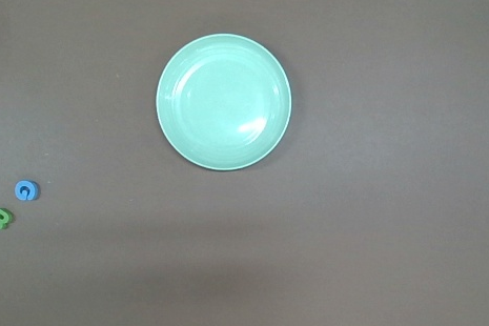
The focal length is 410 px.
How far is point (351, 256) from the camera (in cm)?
63.6
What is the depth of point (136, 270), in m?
0.639
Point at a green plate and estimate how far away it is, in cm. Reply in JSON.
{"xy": [224, 89], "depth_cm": 61.3}
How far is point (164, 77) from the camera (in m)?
0.593
